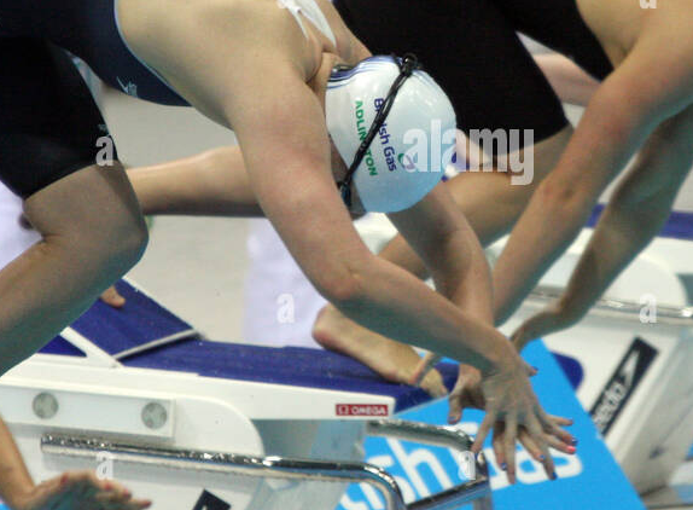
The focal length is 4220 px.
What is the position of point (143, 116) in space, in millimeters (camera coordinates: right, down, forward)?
(-674, -458, 13990)

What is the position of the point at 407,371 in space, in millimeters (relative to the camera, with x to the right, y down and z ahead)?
(93, 178, 6459)

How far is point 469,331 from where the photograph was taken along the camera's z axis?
17.0 ft

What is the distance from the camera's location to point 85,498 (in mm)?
4823

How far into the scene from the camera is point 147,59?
5.12 m

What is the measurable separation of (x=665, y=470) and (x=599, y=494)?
1111 mm

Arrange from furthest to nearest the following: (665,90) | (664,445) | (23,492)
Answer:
(664,445)
(665,90)
(23,492)

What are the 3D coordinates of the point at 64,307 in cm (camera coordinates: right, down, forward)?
(-37, 7, 550)

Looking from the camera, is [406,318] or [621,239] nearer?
[406,318]

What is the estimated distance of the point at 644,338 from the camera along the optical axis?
8.17 meters

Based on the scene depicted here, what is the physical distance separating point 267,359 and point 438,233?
119 centimetres

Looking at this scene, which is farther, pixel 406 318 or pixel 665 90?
pixel 665 90

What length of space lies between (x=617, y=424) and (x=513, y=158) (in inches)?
48.8

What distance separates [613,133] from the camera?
6497mm

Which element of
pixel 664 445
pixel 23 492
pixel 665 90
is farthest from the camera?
pixel 664 445

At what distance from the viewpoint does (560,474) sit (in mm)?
7509

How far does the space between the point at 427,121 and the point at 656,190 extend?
2111 millimetres

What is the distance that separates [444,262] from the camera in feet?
18.8

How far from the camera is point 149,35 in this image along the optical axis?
5.07 meters

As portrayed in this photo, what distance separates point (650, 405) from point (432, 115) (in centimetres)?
323

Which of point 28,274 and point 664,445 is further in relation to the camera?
point 664,445

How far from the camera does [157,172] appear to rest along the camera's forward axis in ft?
21.9

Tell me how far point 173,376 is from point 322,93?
158 centimetres
